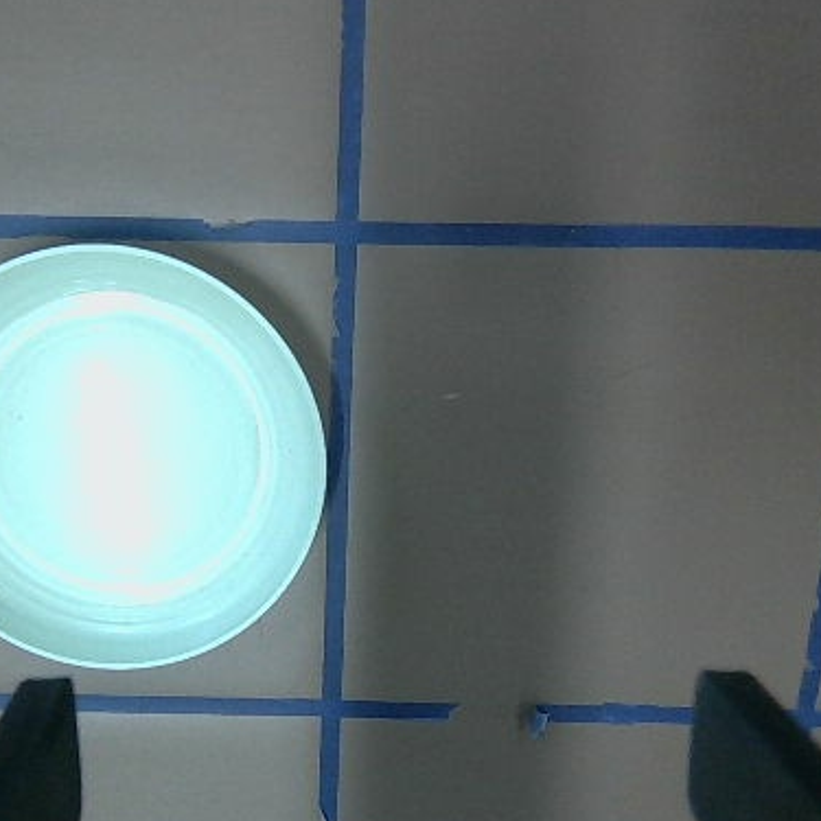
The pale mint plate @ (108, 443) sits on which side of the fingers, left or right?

left

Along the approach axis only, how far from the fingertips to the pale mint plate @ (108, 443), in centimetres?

31.4

